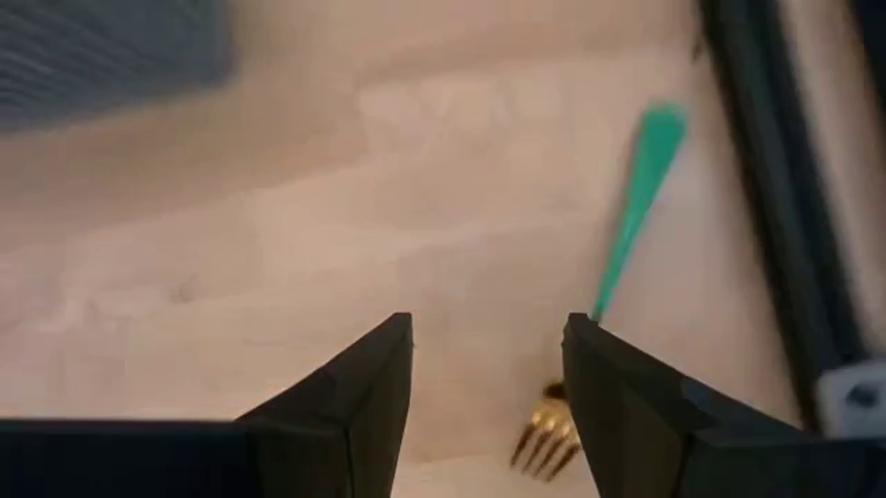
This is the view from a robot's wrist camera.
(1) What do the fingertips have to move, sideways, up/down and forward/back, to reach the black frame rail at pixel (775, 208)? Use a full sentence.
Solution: The three-part move needed to put the fingertips on the black frame rail at pixel (775, 208) is 12.1 centimeters to the right, 1.0 centimeters up and 7.7 centimeters forward.
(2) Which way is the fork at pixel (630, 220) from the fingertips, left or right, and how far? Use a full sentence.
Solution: The off-center distance of the fork at pixel (630, 220) from the gripper centerline is 6.8 centimeters to the right.
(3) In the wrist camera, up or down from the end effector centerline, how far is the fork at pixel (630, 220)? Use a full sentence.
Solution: The up/down offset of the fork at pixel (630, 220) from the tool axis, in the gripper frame, is 0.1 centimeters up.
